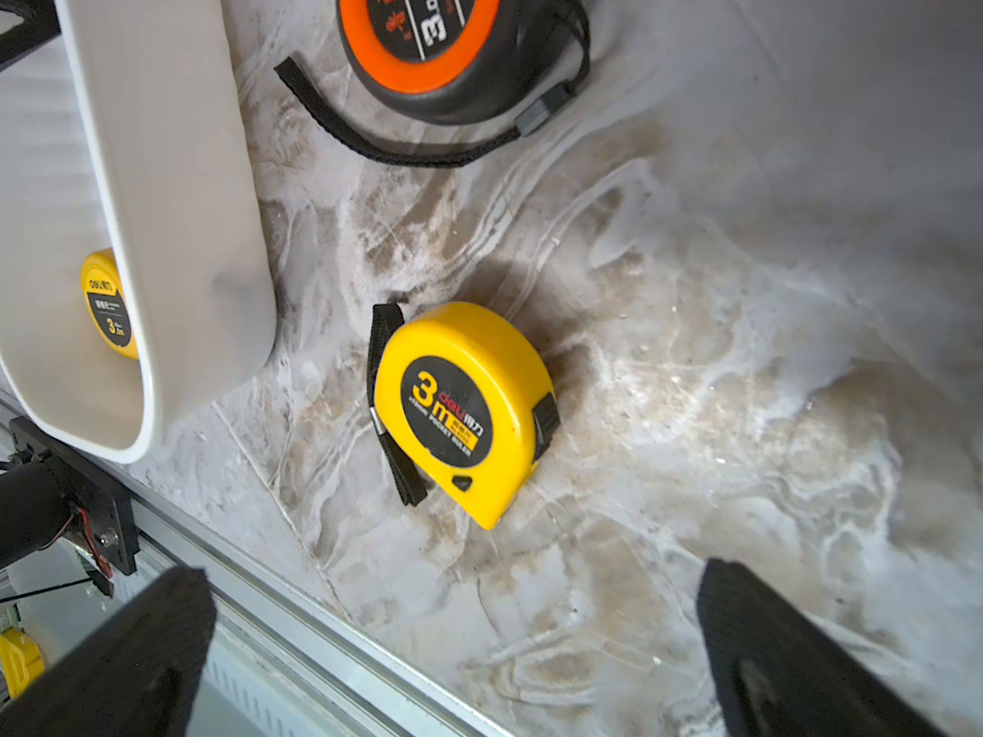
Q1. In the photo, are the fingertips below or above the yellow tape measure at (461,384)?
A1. below

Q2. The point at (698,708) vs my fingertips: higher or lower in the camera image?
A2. lower

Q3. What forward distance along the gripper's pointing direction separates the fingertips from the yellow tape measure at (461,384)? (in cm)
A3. 6

